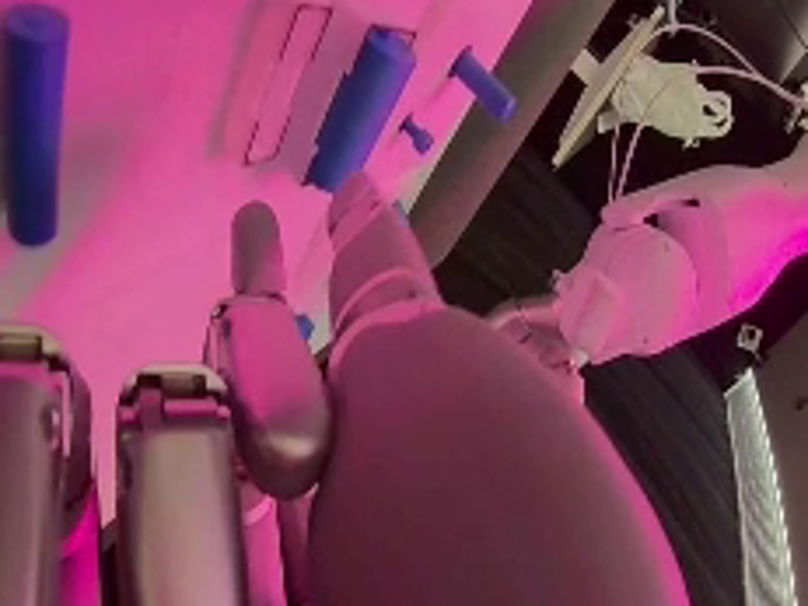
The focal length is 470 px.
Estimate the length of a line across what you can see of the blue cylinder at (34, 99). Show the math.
Physical span ~ 4.8 cm
Opposite edges: (34, 5), (34, 246)
Span in pixels = 246 - 5 = 241 px
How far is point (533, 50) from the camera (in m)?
0.42
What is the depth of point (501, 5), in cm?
27.8
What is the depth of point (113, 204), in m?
0.14
